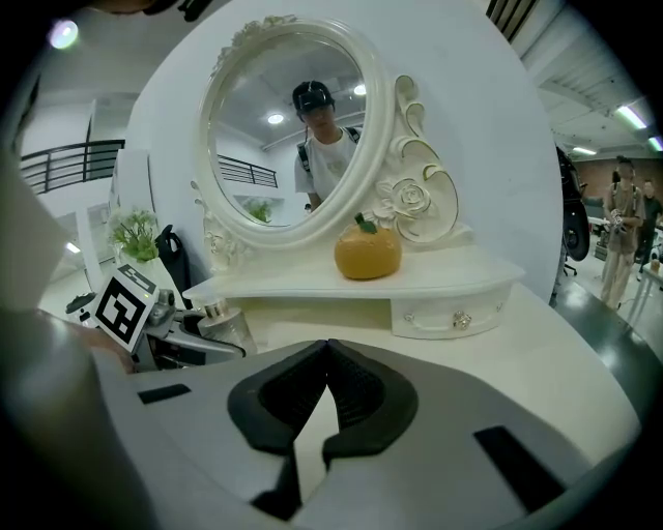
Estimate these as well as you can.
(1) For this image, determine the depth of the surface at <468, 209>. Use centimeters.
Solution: The camera sees the surface at <468, 209> at a depth of 21.8 centimeters.
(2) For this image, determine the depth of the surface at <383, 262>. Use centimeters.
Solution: The camera sees the surface at <383, 262> at a depth of 19.4 centimeters.
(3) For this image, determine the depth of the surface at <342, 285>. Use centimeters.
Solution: The camera sees the surface at <342, 285> at a depth of 21.5 centimeters.
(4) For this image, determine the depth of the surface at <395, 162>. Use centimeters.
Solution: The camera sees the surface at <395, 162> at a depth of 22.3 centimeters.
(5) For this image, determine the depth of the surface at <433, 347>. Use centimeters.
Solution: The camera sees the surface at <433, 347> at a depth of 17.3 centimeters.
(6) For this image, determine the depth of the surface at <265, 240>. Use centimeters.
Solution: The camera sees the surface at <265, 240> at a depth of 34.2 centimeters.
